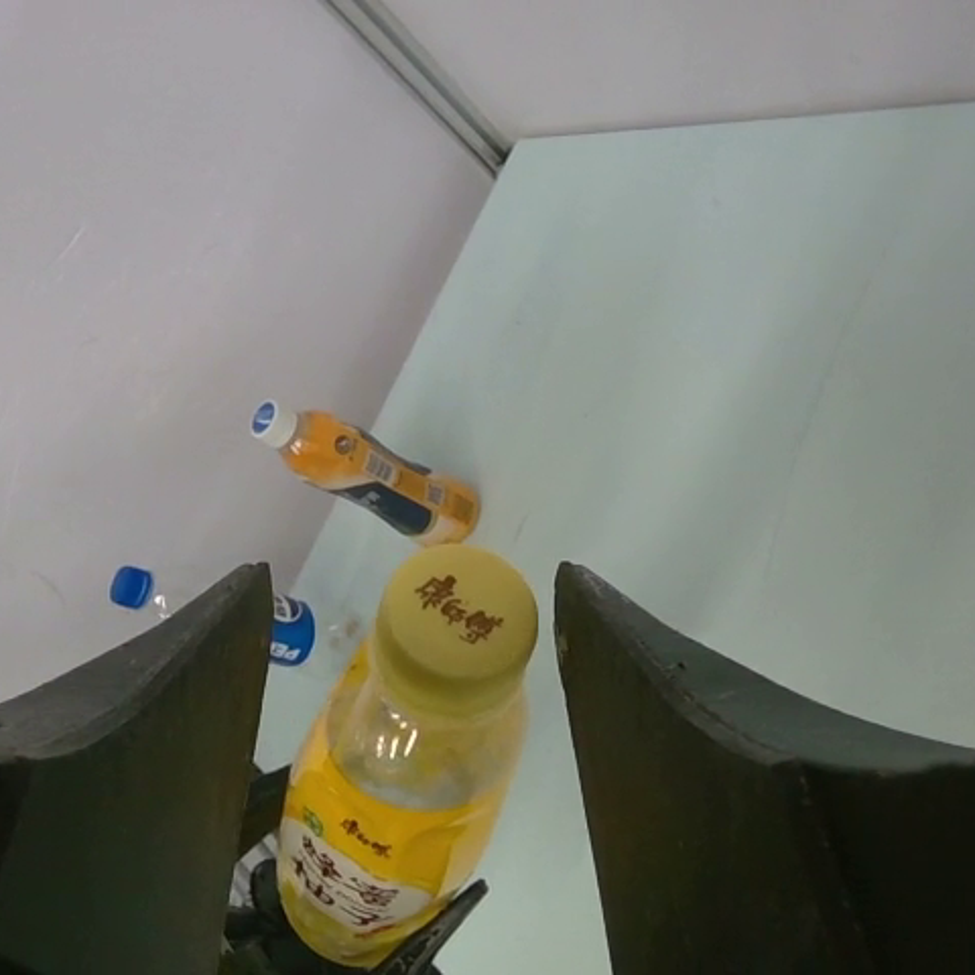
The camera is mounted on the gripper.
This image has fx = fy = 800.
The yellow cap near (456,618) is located 12 mm from the end effector's fingertips.
